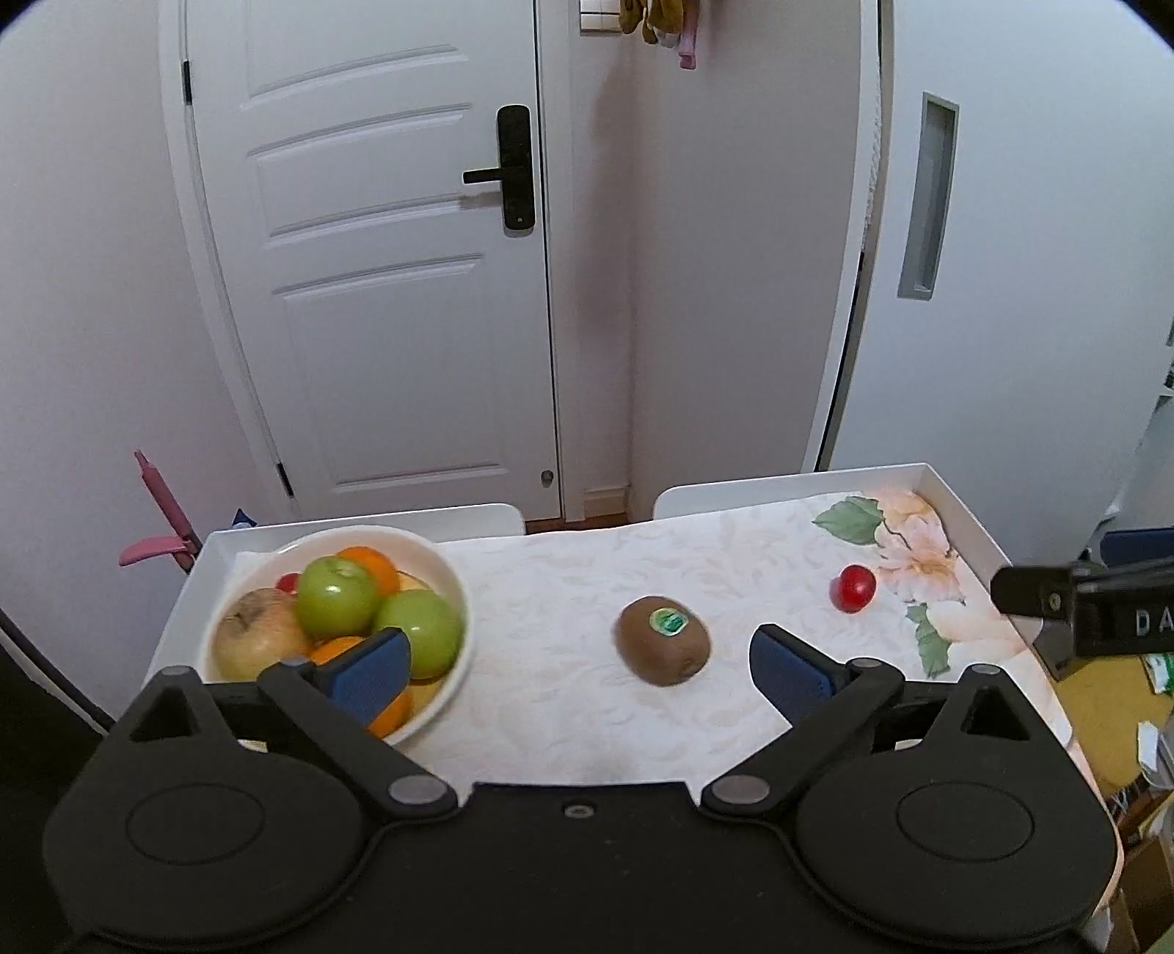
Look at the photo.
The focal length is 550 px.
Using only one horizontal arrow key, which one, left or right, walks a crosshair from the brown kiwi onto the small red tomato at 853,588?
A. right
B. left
A.
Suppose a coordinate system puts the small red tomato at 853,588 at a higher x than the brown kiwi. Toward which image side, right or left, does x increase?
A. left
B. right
B.
